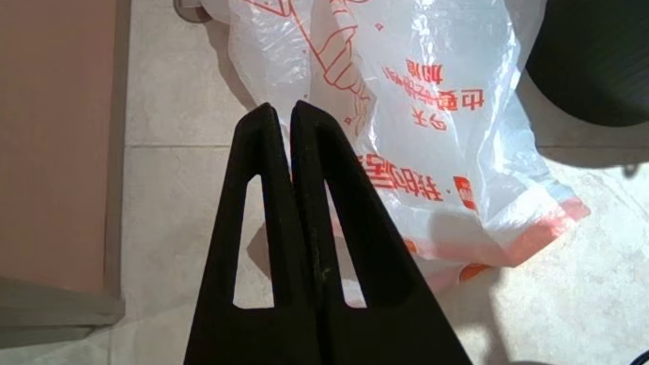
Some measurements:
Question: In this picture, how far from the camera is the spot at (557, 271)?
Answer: 717 mm

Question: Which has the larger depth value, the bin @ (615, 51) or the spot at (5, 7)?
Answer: The bin @ (615, 51)

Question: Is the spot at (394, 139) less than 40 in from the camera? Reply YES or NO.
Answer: YES

